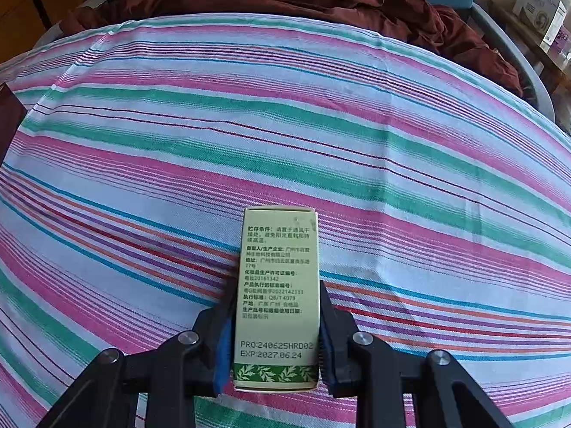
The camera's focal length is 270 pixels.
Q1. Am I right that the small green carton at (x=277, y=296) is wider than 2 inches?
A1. no

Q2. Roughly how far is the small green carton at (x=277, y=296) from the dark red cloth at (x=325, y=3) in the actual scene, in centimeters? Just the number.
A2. 40.9

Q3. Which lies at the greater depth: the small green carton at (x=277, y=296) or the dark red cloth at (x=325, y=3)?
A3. dark red cloth

